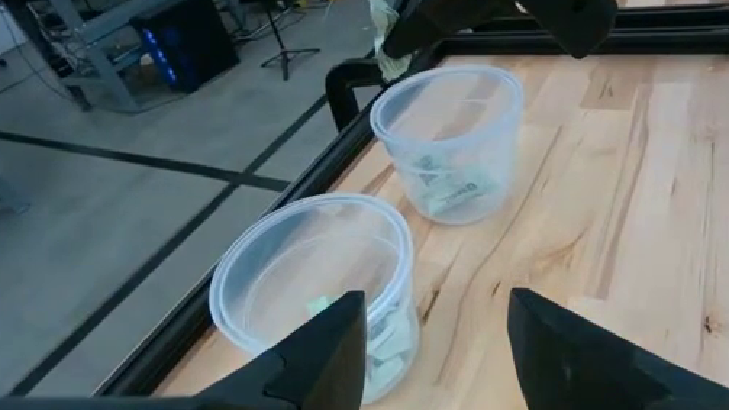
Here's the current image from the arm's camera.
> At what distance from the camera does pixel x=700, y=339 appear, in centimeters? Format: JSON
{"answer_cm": 23.1}
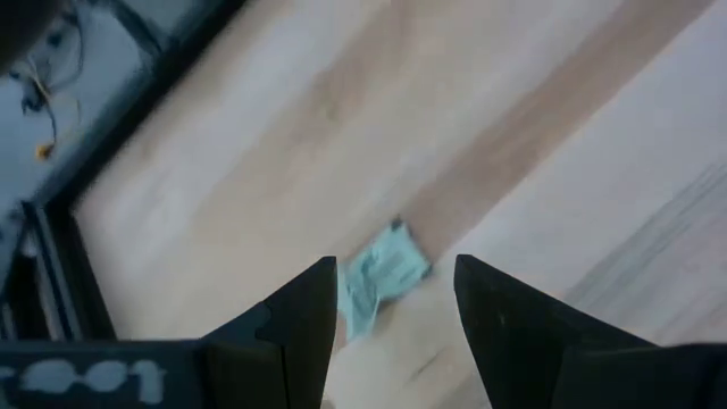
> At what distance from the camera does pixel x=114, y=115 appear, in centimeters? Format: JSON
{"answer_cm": 26.5}
